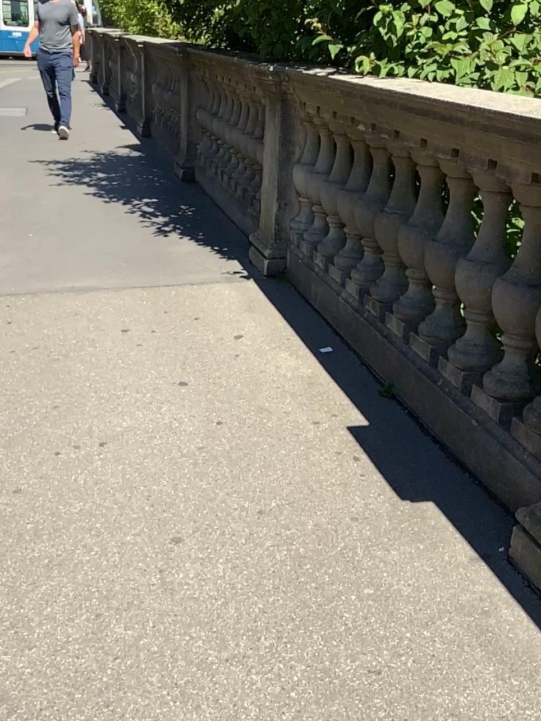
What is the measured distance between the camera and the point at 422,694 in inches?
71.7

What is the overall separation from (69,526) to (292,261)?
2.45 metres

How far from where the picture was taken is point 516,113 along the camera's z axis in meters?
2.28

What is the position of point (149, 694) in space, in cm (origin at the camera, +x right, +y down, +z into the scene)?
(-25, 68, 181)

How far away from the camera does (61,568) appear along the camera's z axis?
88.0 inches

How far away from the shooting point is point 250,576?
222 centimetres

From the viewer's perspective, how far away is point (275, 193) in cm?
479

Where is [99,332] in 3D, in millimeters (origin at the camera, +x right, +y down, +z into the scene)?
(-743, -121, 3883)

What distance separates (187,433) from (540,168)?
1418 millimetres

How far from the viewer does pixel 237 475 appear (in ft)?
8.97

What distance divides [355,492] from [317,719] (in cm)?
96

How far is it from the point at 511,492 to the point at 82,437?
139 cm

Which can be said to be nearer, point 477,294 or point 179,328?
point 477,294

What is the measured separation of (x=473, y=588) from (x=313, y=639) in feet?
1.48

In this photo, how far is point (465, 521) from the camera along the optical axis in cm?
247

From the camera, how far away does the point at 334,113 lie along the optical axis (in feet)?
12.9

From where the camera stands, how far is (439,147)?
111 inches

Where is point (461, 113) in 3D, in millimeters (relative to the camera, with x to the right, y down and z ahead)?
(523, -677, 2491)

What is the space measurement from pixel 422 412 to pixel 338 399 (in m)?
0.35
